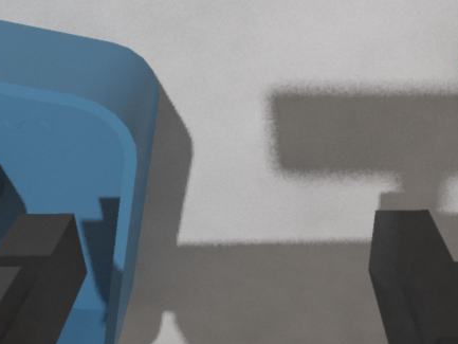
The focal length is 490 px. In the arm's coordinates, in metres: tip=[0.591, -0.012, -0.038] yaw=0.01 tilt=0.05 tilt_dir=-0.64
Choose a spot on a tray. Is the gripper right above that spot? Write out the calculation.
Tray: pixel (69, 159)
Spot straight below the gripper: (230, 159)
Error right in the picture ~ -0.051 m
Error up in the picture ~ 0.004 m
Picture right, in the arm's axes = (cos(yaw), sin(yaw)) = (cos(0.01), sin(0.01)) = (1.000, 0.010)
Picture up, in the arm's axes = (-sin(yaw), cos(yaw)) = (-0.010, 1.000)
Move = error right * picture right + error up * picture up = -0.051 * (1.000, 0.010) + 0.004 * (-0.010, 1.000) = (-0.051, 0.003) m
Goal = tip + move = (0.591, -0.012) + (-0.051, 0.003) = (0.540, -0.009) m
Length of the move = sqrt((-0.051)**2 + 0.003**2) = 0.051 m
Lined up (within 0.02 m)? 0.051 >= 0.02, so no
